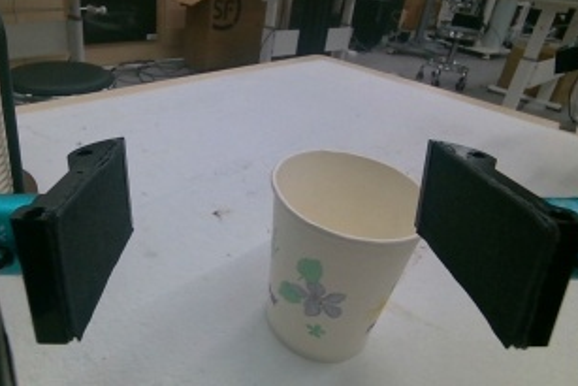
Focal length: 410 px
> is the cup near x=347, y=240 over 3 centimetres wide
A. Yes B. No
A
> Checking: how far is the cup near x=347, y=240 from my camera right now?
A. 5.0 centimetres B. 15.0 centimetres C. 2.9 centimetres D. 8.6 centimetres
B
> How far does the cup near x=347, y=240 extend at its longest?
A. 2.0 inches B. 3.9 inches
B
